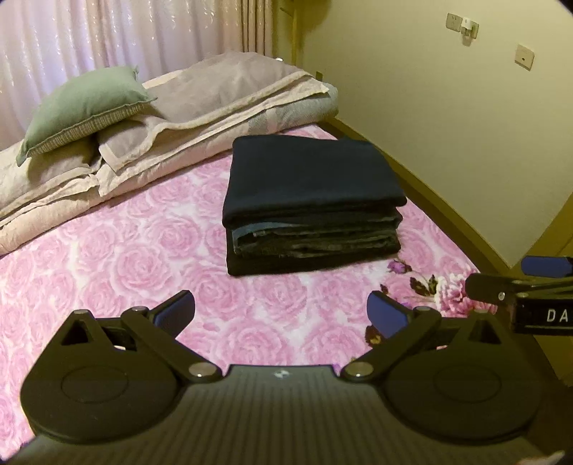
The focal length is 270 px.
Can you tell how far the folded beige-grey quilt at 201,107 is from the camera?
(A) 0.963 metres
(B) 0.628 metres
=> B
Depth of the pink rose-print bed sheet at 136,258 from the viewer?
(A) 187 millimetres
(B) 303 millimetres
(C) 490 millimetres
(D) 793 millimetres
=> C
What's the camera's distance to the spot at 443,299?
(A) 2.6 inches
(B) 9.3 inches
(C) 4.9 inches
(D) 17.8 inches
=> D
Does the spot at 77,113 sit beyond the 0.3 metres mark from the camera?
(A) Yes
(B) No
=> A
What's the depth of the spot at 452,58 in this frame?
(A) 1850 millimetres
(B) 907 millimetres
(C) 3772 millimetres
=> B
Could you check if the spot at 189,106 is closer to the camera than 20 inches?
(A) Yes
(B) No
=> B
